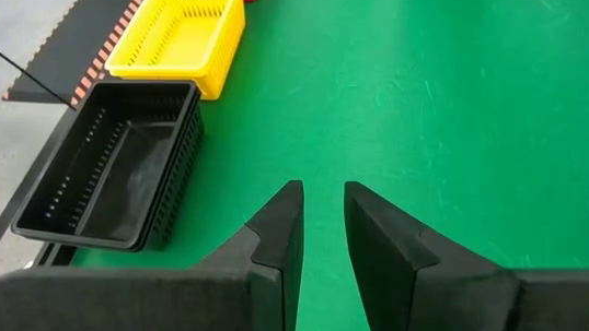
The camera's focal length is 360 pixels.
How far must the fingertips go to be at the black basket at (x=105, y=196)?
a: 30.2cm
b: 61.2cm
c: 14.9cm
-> a
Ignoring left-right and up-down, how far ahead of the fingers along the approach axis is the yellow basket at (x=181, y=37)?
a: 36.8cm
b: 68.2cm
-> a
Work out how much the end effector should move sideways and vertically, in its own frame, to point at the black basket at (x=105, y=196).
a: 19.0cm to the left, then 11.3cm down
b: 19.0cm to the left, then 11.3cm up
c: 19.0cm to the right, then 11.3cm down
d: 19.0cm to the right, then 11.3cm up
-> a
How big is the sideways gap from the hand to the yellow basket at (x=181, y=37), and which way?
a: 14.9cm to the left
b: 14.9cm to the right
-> a
